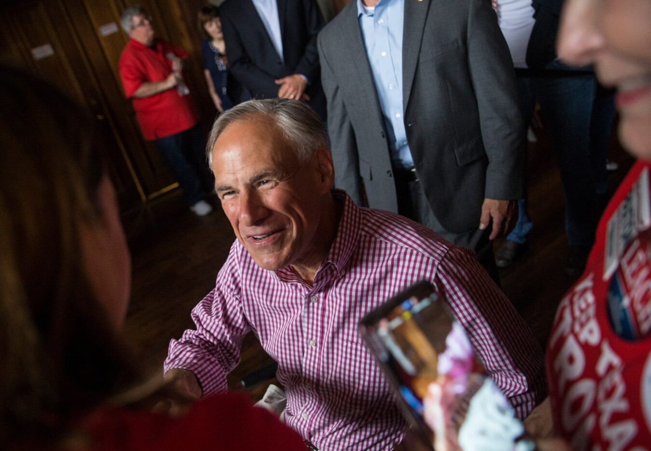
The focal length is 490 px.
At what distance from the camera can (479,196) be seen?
173 cm

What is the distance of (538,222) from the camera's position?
2.89 m

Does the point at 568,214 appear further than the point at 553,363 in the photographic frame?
Yes

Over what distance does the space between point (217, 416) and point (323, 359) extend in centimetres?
66

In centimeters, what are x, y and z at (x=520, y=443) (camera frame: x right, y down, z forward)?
(22, 24, 55)

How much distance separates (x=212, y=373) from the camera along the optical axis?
4.16 ft

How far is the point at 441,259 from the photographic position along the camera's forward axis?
1.08 meters

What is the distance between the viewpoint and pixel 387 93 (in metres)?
1.69

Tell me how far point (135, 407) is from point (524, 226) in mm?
2421

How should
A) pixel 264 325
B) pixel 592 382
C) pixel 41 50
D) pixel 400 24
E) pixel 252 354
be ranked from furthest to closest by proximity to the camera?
pixel 41 50 > pixel 252 354 > pixel 400 24 > pixel 264 325 > pixel 592 382

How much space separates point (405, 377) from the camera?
61 cm

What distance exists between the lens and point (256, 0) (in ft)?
9.73

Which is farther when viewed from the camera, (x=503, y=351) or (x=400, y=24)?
(x=400, y=24)

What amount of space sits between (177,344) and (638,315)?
1.12m

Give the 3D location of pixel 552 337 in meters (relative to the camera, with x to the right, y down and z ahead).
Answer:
(0.30, 0.15, 0.65)

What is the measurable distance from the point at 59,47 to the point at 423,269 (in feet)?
15.0

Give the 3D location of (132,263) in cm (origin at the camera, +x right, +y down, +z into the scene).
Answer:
(-154, 30, 393)

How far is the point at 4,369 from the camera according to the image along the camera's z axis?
1.44 feet

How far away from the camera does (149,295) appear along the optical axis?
3.37 metres

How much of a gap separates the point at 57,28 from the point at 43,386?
4878 millimetres

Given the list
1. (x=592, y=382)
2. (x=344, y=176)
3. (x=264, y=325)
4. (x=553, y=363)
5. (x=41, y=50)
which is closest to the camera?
(x=592, y=382)

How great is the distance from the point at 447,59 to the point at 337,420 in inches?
43.3

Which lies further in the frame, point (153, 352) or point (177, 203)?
point (177, 203)
